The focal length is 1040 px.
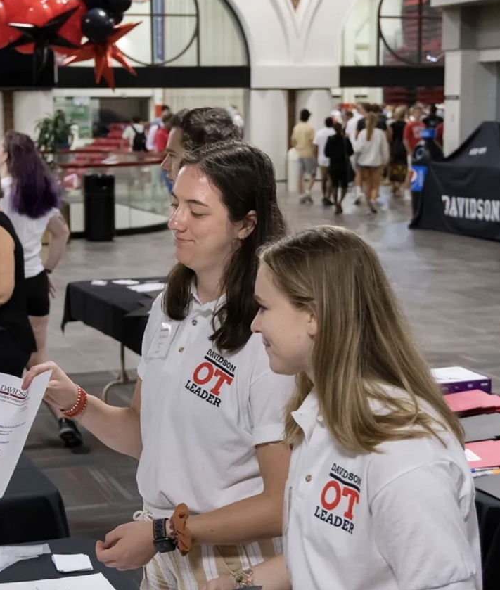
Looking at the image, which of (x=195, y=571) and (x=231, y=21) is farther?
(x=231, y=21)

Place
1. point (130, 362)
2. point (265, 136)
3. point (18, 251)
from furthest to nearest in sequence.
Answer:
point (265, 136)
point (130, 362)
point (18, 251)

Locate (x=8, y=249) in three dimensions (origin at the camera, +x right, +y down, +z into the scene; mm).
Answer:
(-988, -187, 4245)

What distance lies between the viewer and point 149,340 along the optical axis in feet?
7.63

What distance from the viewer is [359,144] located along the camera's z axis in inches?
659

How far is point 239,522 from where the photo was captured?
198 centimetres

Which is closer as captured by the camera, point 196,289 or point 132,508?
point 196,289

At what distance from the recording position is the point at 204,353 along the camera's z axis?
213cm

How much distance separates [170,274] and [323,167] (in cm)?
1661

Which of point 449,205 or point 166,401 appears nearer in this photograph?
point 166,401

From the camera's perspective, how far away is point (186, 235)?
2.11 metres

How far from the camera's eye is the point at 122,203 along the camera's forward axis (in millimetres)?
14670

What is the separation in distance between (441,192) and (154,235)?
4.13 meters

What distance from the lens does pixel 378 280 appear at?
1.61 meters

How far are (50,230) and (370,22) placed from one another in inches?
791

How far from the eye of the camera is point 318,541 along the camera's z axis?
5.23ft

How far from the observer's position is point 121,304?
5965mm

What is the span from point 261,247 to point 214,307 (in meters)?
0.21

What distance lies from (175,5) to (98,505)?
2016cm

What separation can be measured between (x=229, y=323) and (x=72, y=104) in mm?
23546

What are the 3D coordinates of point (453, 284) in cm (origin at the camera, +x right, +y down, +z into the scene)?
(207, -11, 1057)

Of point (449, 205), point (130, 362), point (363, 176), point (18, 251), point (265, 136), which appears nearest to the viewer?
point (18, 251)

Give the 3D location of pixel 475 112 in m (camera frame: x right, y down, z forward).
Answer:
(3.38, -2.74, 15.59)
